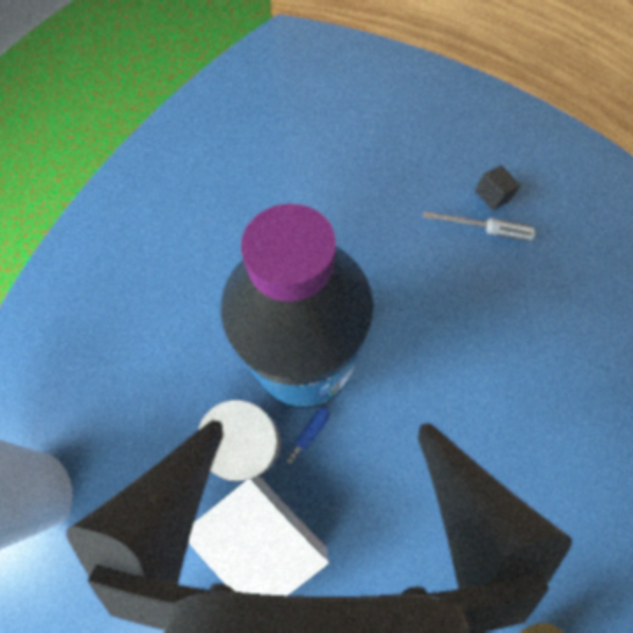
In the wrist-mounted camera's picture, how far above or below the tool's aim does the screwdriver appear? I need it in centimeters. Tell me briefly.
About 7.3 centimeters up.
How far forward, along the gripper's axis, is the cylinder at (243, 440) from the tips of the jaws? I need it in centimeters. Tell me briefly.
7.6 centimeters ahead.
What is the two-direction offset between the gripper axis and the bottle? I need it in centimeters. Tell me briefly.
Needs 0.7 centimeters to the left and 3.7 centimeters up to point at the bottle.
